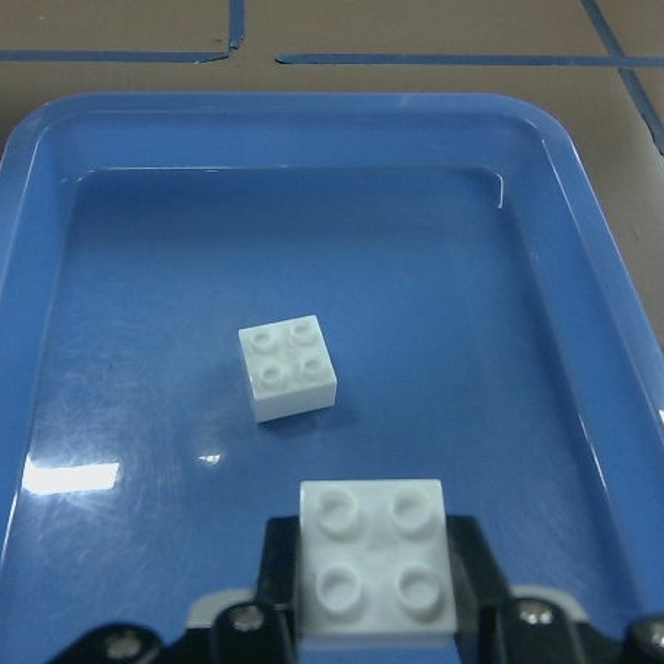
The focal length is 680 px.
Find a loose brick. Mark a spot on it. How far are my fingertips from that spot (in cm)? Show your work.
Where the fingertips would meet: pixel (371, 558), depth ≈ 16.0 cm
Loose brick: pixel (287, 364), depth ≈ 25.7 cm
Ahead = object depth - fingertip depth = 25.7 - 16.0 = 9.7 cm
Right of the fingertips ≈ -2.5 cm
Down from the fingertips ≈ -3.9 cm
Total distance = √(ahead² + right² + down²) = √(9.7² + (-2.5)² + (-3.9)²) = 10.7 cm
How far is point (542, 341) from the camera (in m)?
0.295
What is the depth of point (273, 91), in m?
0.390
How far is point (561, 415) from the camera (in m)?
0.273
